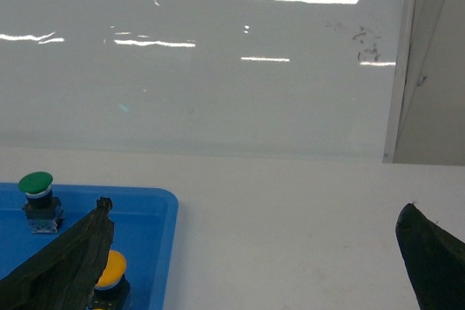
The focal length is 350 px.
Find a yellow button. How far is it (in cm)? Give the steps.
Position in the image: (115, 269)
Edge pixels: (106, 287), (120, 253)
Span in the image = √((120 − 106)² + (287 − 253)²) = 37 px
Actual span ≈ 3.2 cm
Depth = focal length × actual span ÷ span in the image = 350 × 3.2 ÷ 37 = 30.3 cm
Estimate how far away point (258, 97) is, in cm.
63.0
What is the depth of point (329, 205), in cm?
54.2
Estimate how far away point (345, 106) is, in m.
0.636
